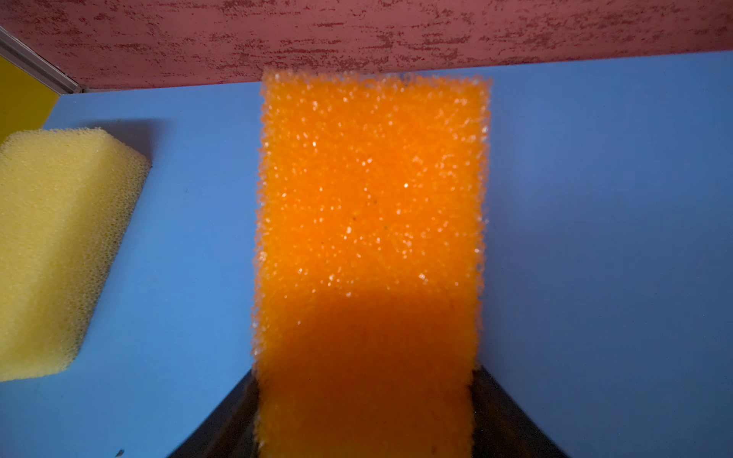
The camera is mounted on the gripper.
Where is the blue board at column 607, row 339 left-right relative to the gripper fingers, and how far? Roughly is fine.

Right 9 centimeters

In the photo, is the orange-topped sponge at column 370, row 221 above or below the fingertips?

Above

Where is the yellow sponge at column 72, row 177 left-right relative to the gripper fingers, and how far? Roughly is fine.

Left 14 centimeters

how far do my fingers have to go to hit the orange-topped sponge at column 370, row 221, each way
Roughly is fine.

Right 0 centimeters, up 6 centimeters and forward 0 centimeters

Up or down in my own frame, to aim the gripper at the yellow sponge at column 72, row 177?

Up

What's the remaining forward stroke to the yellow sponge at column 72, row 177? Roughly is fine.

Around 6 centimeters

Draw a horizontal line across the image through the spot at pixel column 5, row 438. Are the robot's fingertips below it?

No

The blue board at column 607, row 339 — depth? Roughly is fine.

Around 9 centimeters

